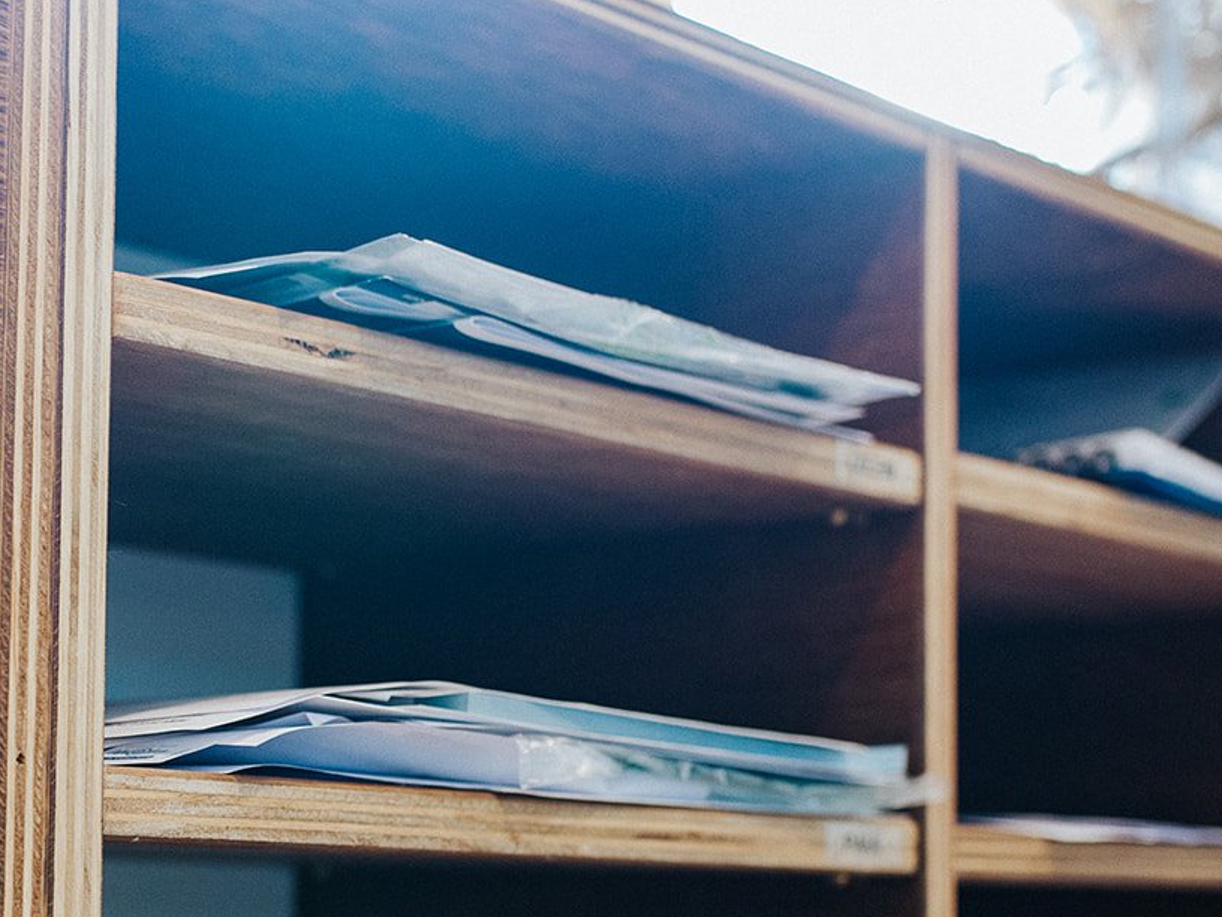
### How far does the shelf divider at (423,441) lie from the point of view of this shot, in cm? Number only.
96.8

